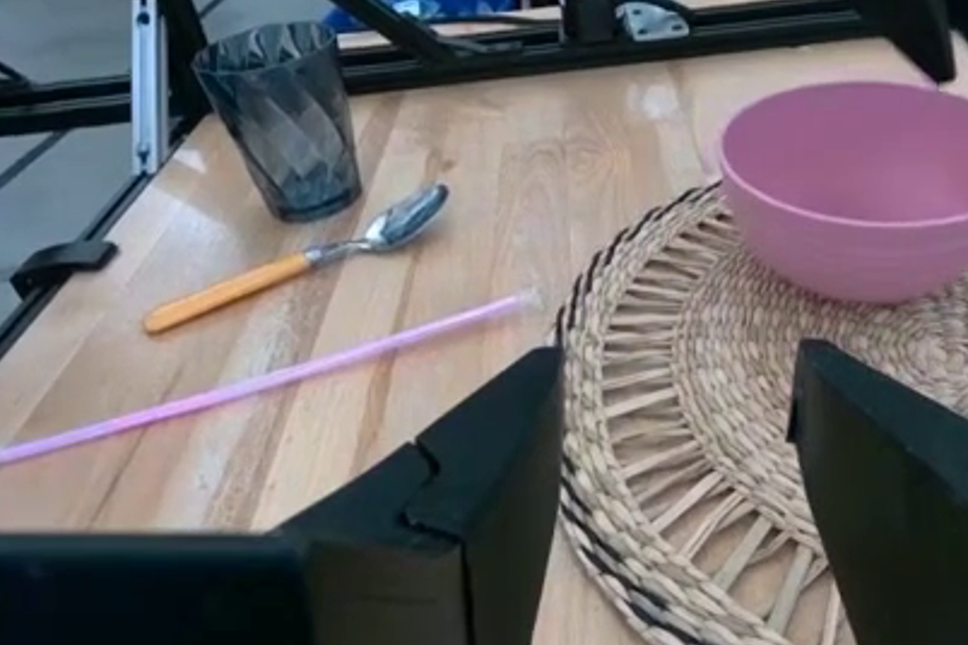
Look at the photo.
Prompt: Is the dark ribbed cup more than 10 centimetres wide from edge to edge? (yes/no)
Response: No.

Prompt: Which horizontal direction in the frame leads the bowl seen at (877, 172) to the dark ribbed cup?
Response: Left.

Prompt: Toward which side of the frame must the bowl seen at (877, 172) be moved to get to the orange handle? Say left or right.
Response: Left.

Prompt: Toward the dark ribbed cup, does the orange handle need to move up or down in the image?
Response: Up.

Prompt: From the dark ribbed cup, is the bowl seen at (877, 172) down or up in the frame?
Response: Down.

